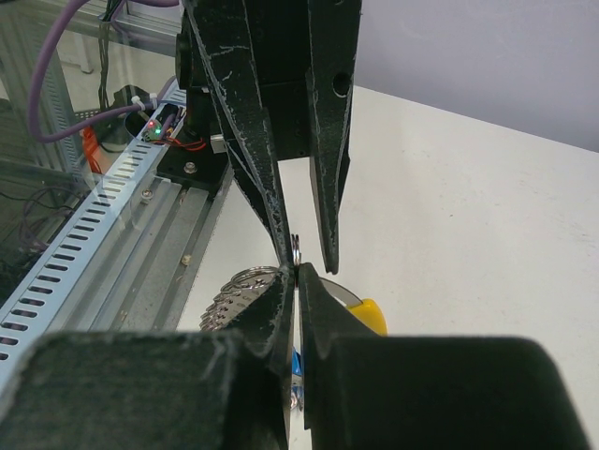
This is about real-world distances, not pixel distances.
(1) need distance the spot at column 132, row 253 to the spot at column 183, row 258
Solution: about 45 mm
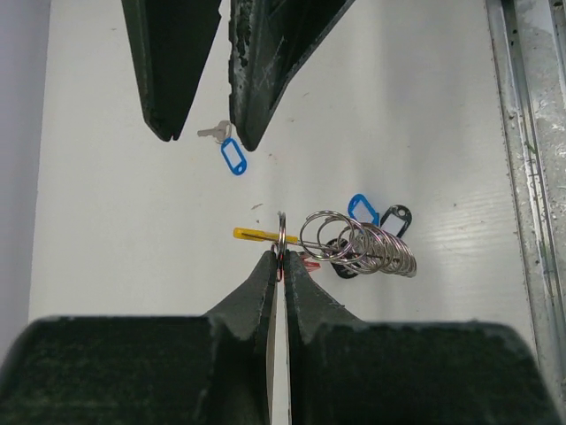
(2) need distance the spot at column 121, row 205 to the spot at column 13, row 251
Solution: about 263 mm
